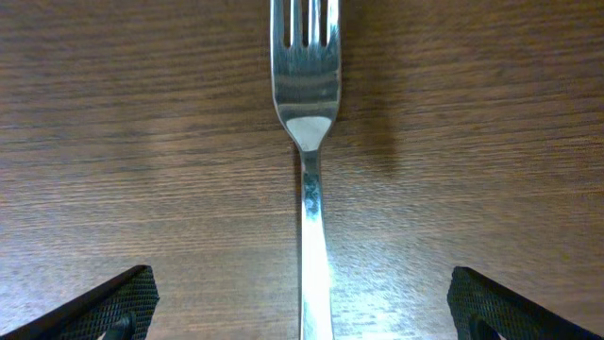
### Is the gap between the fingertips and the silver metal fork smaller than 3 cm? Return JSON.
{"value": false}

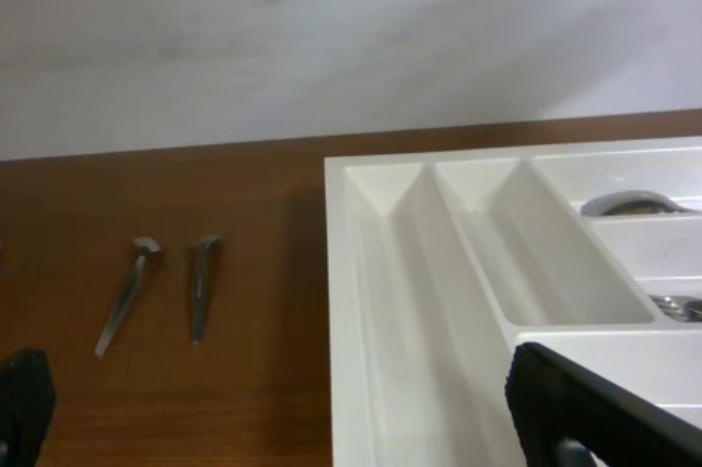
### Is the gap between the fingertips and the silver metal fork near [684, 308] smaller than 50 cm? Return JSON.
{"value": true}

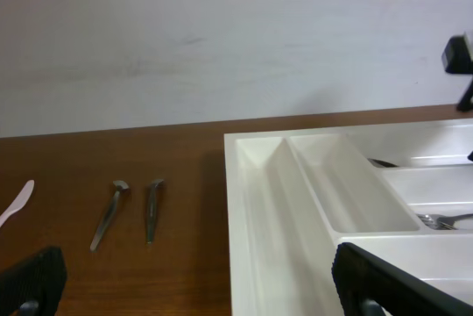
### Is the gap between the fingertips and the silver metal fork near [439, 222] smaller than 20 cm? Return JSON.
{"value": false}

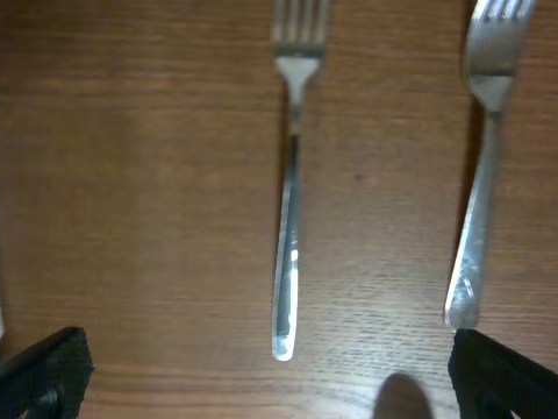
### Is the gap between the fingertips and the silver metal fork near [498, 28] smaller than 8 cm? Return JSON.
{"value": false}

